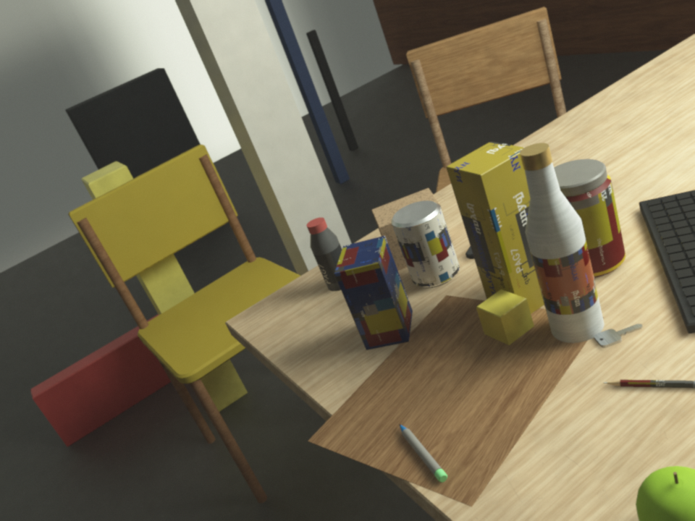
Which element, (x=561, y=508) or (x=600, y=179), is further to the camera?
(x=600, y=179)

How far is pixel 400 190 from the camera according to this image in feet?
11.226

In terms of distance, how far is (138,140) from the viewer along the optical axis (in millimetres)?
3671

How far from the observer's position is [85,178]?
1988 millimetres

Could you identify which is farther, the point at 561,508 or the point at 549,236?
the point at 549,236

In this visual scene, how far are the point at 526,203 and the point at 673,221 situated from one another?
235mm

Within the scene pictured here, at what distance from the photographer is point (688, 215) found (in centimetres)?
88.9

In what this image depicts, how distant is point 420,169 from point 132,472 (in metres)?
2.120

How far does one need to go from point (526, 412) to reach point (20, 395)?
2.767 metres

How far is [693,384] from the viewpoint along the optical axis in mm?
654

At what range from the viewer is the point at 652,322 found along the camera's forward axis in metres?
0.760

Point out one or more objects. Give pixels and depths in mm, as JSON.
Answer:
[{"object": "can", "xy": [426, 244], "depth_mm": 952}, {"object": "key", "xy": [614, 336], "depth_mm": 757}]

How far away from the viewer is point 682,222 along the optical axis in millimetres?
879

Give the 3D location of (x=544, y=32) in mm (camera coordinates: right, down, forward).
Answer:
(567, -657, 1950)

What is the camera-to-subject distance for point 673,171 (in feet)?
3.400

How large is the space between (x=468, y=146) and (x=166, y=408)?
2.105 m

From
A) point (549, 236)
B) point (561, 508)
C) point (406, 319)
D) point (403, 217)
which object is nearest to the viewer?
point (561, 508)

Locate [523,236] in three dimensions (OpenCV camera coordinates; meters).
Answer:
(0.210, -0.029, 0.810)
